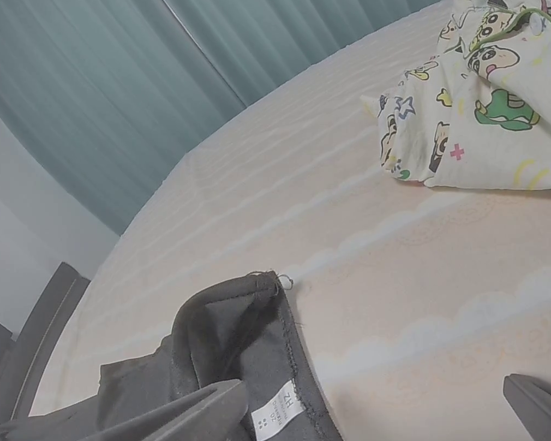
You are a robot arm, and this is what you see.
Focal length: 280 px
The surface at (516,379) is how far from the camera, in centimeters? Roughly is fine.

6 cm or so.

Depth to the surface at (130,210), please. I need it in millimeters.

Close to 2320 mm.

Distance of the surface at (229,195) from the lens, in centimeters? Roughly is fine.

Somewhere near 42 cm.

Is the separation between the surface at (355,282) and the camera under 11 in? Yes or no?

yes

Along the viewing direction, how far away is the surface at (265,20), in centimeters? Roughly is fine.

About 127 cm.

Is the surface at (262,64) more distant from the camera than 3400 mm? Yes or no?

no

